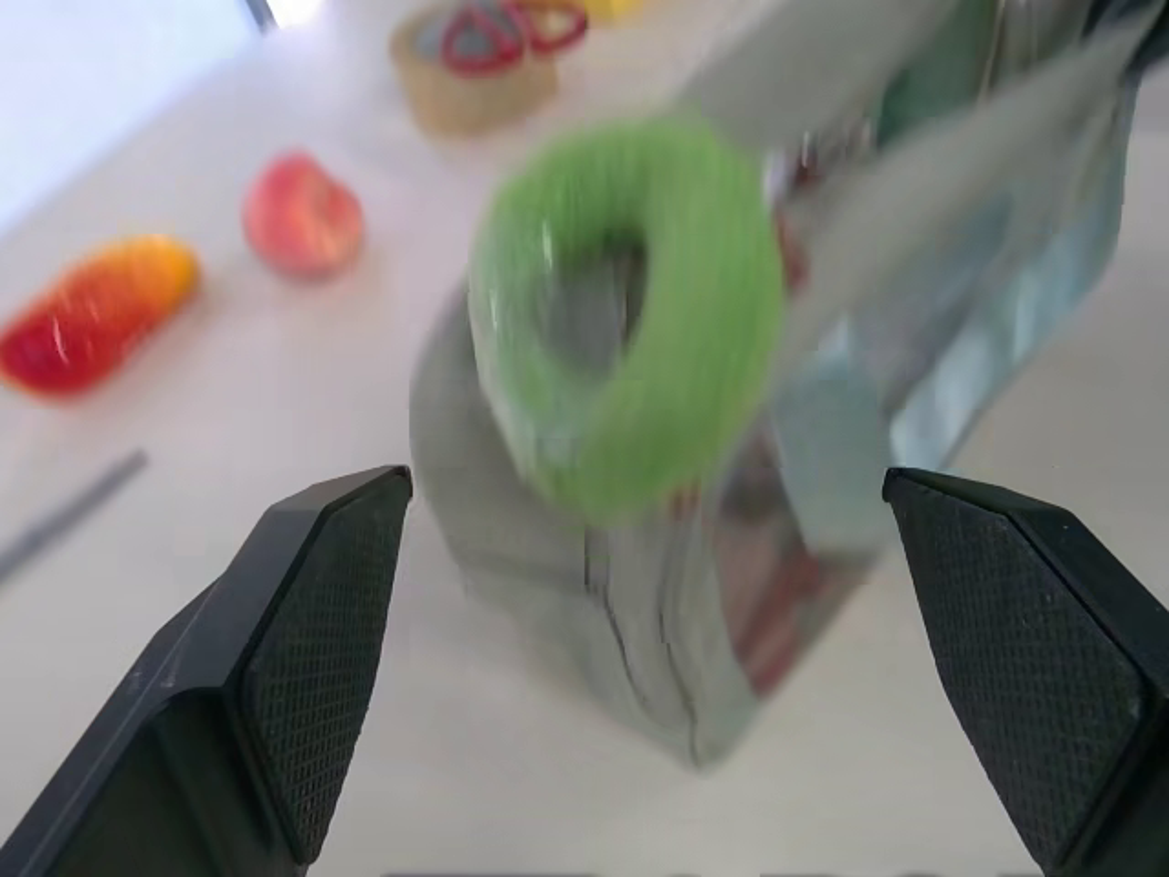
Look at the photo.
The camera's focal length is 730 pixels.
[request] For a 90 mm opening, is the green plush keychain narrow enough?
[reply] yes
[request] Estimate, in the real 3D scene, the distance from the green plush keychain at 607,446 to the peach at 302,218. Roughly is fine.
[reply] around 315 mm
